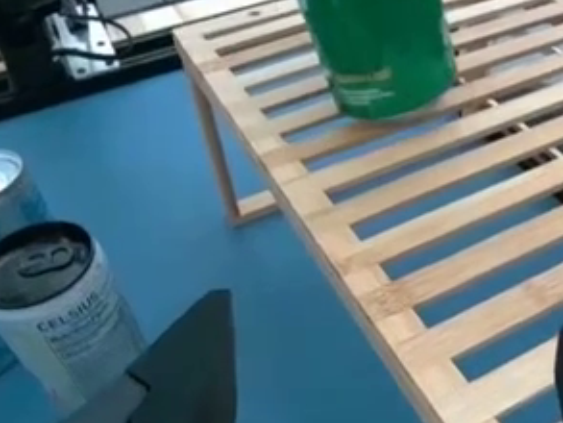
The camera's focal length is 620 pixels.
Seen from the camera, the spot at x=519, y=35 lies at a depth of 38.4 centimeters.
Looking at the spot at x=366, y=422 and the spot at x=220, y=225, what sits nearer the lens is the spot at x=366, y=422.
Along the camera's viewing axis, the spot at x=360, y=395 is 39.5 centimeters out.
The picture puts the spot at x=333, y=229 at a depth of 27.2 centimeters.
From where the picture was taken, the spot at x=0, y=145 is about 68.8 centimeters away.
The distance from the camera to the spot at x=546, y=287 is 22.8 centimeters.
